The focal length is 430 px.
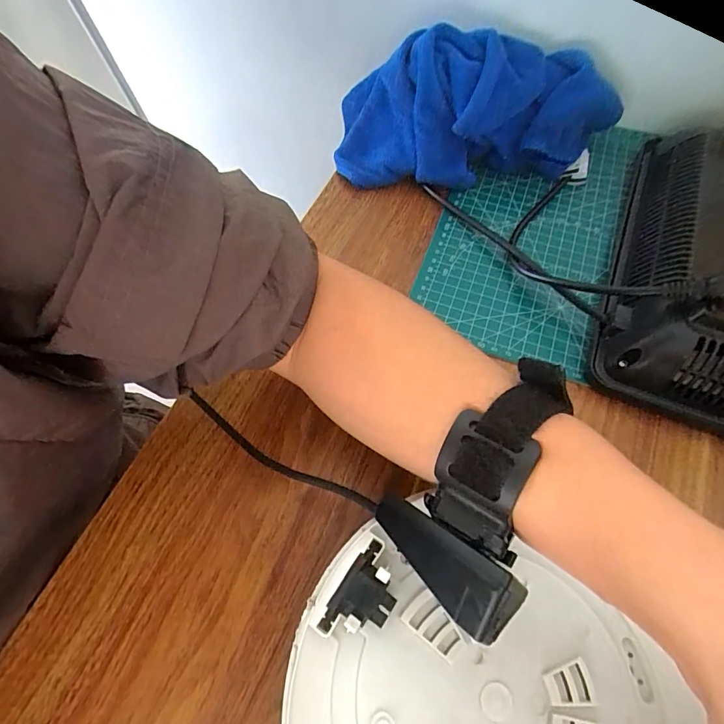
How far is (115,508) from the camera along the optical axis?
0.889 feet

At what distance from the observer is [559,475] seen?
0.160m

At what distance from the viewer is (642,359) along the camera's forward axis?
285 mm

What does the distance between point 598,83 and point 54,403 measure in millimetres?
453

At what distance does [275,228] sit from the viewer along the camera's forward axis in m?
0.202

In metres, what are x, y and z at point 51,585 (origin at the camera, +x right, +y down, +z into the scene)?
(-0.179, 0.129, 0.250)

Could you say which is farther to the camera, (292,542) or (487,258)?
(487,258)

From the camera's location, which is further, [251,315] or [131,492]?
[131,492]

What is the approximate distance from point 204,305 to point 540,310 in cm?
25.7

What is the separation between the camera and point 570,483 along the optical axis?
0.158 m

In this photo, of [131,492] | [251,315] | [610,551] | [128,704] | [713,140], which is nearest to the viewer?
[610,551]

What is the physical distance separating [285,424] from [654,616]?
217mm

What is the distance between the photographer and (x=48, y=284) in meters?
0.166

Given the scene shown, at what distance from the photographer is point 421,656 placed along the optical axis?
227 mm

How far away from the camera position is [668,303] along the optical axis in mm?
284

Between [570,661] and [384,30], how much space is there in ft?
1.433

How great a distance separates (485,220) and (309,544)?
0.974ft

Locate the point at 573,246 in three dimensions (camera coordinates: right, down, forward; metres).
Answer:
(0.178, -0.097, 0.365)

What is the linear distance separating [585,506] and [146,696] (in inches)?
9.49

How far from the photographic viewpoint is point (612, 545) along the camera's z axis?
0.146 metres

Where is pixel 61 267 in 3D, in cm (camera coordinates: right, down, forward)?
(-11.3, -3.6, 16.4)

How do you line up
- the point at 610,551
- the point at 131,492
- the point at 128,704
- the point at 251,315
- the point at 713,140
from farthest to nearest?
the point at 713,140 > the point at 131,492 > the point at 128,704 > the point at 251,315 > the point at 610,551
